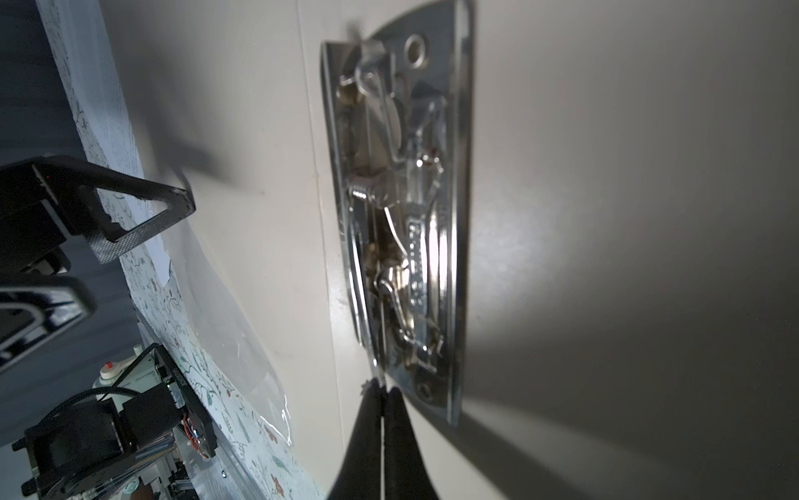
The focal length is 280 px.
To nest the metal clip located at [406, 225] onto the opened folder located at [605, 195], which horizontal direction must the metal clip located at [406, 225] move as the camera sees it: right or left?

Right.

Of the two ends of the x-interval covering the opened folder located at [605, 195] and the metal clip located at [406, 225], which, right or left, is set by the metal clip located at [406, 225]?

Left.

If the two objects were actually the same size, which would look smaller in the image, the opened folder located at [605, 195] or the metal clip located at [406, 225]?

The metal clip.

Suppose the opened folder located at [605, 195] and the metal clip located at [406, 225] traded spots. Would the opened folder located at [605, 195] then be farther from the camera than the metal clip located at [406, 225]?

Yes.

